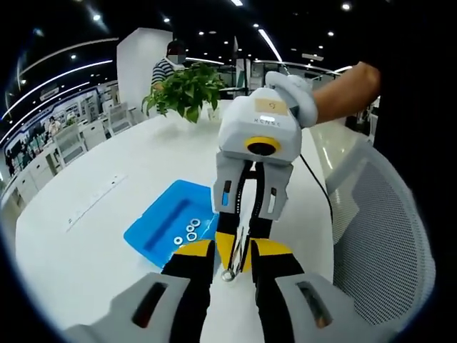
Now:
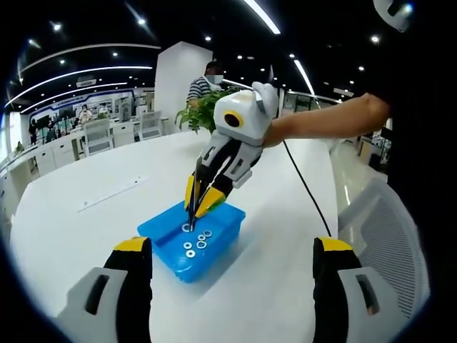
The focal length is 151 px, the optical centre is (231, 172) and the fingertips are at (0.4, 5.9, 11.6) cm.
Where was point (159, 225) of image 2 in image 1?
[144, 227]
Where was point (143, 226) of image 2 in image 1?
[130, 232]
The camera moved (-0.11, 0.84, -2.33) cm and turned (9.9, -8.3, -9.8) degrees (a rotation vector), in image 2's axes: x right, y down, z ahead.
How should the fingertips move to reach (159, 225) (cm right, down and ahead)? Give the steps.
In image 1: (144, 227)
Lens distortion: too large to triangulate
Estimated depth ≈ 24.7 cm
Right of the camera ≈ -13.5 cm
Down from the camera ≈ 9.9 cm
Offset = (right, down, depth) - fingertips = (-13.5, 9.9, 24.7) - (0.4, 5.9, 11.6) = (-13.9, 4.0, 13.1) cm
Between the fingers? no
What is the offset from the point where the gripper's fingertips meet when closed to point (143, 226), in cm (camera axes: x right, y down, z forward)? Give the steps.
In image 1: (130, 232)
Lens distortion: too large to triangulate
Estimated depth ≈ 21.6 cm
Right of the camera ≈ -15.1 cm
Down from the camera ≈ 9.4 cm
Offset = (right, down, depth) - fingertips = (-15.1, 9.4, 21.6) - (0.4, 5.9, 11.6) = (-15.5, 3.5, 10.0) cm
Between the fingers? no
